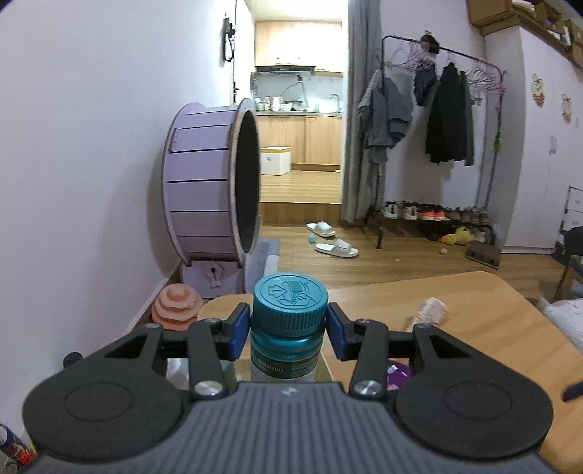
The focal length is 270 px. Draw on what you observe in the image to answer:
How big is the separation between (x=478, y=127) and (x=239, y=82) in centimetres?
220.8

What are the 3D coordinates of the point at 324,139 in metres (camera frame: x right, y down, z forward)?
(0.445, -1.285, 3.139)

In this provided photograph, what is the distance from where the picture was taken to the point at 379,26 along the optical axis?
4.503 feet

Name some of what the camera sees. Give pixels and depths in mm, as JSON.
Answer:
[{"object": "cone", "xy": [430, 310], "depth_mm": 310}, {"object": "teal-capped bottle", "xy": [287, 328], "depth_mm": 125}, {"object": "purple packet", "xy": [399, 373], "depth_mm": 249}]

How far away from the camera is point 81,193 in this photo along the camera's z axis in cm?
60.4

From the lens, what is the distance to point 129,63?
0.687 m

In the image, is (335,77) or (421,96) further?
(335,77)

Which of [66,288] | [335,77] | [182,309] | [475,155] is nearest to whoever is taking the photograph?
[66,288]

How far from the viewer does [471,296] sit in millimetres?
385

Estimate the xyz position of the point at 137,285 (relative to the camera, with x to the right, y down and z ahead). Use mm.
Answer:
(-592, 161, 935)

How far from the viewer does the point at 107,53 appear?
1.826 ft

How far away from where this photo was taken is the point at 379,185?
175.4cm

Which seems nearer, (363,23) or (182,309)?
(182,309)

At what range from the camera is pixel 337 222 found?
2069mm

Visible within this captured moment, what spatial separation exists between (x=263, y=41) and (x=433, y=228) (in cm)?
307.7

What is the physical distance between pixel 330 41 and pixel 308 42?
0.936 ft

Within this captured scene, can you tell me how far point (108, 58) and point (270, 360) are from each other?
978mm

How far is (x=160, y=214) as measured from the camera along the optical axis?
1.110 m
